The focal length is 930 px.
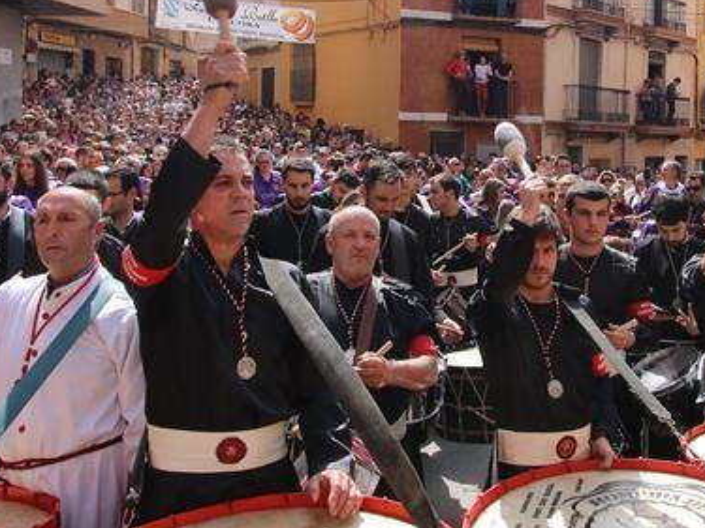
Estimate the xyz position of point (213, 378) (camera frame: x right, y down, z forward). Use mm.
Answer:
(-438, 359, 3160)

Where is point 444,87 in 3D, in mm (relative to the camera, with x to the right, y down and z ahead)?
(2452, -4666, 24083)

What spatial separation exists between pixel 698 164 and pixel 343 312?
28372 mm

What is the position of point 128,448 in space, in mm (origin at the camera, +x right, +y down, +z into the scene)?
(-783, 642, 3547)

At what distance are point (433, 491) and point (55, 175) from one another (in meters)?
6.16

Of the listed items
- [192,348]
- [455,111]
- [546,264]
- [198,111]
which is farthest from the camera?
[455,111]

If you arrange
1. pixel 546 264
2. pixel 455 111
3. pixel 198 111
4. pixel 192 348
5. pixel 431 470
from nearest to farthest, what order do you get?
pixel 198 111, pixel 192 348, pixel 546 264, pixel 431 470, pixel 455 111

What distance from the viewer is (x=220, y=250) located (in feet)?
10.7

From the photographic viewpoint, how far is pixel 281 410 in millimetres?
3234

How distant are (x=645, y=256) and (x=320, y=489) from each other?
4435 millimetres

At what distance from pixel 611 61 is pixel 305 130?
30.7ft

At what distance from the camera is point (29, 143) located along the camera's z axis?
43.7ft

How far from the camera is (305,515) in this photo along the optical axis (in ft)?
9.82

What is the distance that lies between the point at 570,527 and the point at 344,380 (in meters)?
1.07

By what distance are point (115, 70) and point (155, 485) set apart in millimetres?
36055

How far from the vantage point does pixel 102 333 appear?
3473 millimetres

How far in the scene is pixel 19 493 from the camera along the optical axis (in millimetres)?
3287

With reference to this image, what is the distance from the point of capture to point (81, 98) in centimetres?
2781

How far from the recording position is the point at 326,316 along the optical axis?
4.00m

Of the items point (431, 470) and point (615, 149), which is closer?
point (431, 470)

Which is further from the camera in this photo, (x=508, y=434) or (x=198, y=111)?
(x=508, y=434)

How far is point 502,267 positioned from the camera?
12.6 ft

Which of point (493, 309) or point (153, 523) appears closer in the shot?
point (153, 523)
